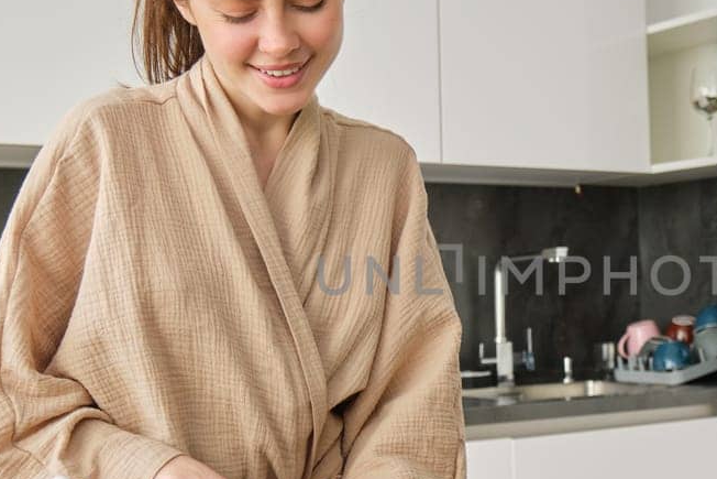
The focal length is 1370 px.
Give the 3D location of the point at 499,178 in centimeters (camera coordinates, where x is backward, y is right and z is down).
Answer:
(-359, 37, -16)

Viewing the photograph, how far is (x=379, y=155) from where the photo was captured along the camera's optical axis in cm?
140

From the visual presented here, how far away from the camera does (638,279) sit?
12.8ft

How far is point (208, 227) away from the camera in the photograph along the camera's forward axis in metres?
1.27

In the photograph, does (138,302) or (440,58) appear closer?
(138,302)

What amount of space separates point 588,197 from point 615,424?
2.93 feet

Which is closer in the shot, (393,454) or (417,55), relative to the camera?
(393,454)

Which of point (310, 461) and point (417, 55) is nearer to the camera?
point (310, 461)

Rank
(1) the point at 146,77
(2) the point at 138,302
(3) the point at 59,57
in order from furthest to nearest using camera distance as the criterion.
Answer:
(3) the point at 59,57
(1) the point at 146,77
(2) the point at 138,302

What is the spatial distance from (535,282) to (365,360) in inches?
97.4

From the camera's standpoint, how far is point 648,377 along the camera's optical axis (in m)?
3.44

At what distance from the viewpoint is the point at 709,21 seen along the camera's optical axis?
3325mm

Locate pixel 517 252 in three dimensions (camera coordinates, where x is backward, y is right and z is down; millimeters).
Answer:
(-3733, 433, 36)

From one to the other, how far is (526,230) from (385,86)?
2.60ft

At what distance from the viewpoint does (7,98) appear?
2.78 m

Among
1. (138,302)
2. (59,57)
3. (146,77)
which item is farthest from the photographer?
(59,57)

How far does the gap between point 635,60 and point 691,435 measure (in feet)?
3.17

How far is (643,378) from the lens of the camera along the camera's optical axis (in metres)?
3.45

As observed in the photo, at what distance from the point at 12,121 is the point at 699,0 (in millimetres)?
1838

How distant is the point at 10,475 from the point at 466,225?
2567 mm

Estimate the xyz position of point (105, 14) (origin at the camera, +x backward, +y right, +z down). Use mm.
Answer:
(-2875, -500, -449)

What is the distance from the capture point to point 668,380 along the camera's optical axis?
3.38 metres

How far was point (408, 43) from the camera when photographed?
316 centimetres
